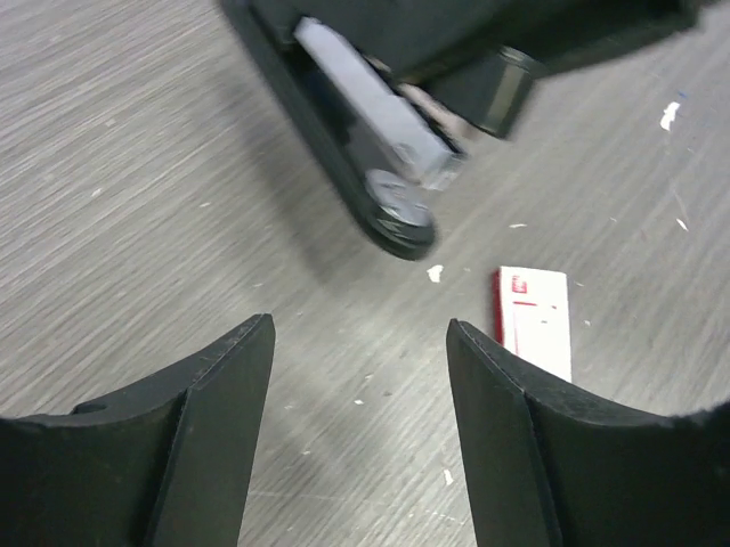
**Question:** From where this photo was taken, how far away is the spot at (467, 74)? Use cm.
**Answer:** 13.6 cm

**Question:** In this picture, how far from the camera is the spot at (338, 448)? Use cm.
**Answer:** 21.4 cm

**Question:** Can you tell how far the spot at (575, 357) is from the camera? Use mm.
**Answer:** 254 mm

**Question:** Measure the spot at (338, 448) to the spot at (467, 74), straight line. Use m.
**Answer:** 0.170 m

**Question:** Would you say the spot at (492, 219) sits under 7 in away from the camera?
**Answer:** no

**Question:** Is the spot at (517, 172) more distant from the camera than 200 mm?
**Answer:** yes

